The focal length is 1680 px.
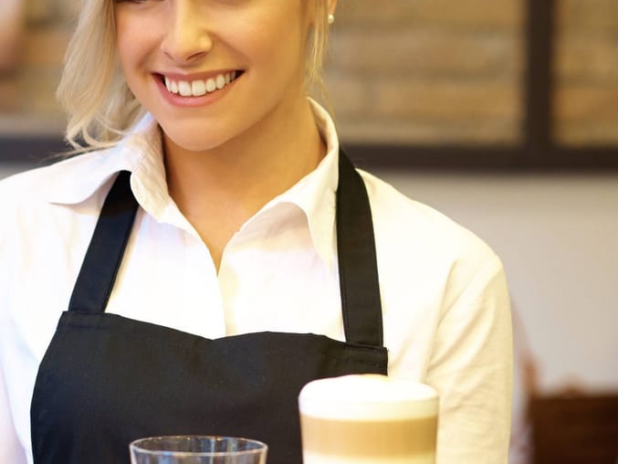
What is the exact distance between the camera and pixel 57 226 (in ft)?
4.90

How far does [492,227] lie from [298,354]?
2.55 meters

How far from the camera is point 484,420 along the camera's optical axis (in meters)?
1.40

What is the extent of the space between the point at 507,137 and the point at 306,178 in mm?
2447

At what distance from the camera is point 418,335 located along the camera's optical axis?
1.41 m

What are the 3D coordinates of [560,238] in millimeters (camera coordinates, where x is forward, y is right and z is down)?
(3945, 585, 16)

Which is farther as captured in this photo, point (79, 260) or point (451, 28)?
point (451, 28)

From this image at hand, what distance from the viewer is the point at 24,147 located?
3653 millimetres

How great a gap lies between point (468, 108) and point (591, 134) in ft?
1.00

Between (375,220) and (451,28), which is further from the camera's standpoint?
(451,28)

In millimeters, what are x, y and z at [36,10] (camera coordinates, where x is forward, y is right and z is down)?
(3653, -595, -484)

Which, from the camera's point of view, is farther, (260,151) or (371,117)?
(371,117)

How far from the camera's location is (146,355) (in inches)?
55.1

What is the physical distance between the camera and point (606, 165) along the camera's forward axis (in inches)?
154

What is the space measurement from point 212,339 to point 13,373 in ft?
0.58

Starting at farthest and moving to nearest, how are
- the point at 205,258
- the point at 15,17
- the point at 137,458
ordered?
the point at 15,17 → the point at 205,258 → the point at 137,458

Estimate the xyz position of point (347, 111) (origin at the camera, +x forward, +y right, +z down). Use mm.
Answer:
(3810, 86, -272)

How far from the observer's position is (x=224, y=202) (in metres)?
1.53

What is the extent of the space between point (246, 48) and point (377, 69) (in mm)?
2458

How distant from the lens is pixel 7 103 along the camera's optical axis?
366 cm

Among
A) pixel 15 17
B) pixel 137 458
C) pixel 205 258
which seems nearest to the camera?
pixel 137 458

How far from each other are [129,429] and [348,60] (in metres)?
2.50

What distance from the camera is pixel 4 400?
1451 mm
